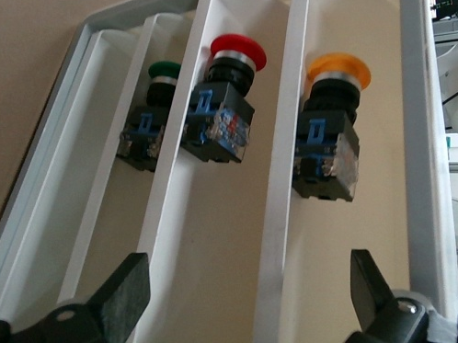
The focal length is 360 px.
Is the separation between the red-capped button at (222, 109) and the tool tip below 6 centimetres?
no
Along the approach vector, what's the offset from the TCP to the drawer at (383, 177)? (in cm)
3.2
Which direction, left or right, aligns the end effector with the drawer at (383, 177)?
right
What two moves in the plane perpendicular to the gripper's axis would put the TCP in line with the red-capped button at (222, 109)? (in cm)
left by 1.9 / up by 6.8
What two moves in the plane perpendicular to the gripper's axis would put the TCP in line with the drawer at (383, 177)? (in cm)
right by 7.0 / up by 3.1
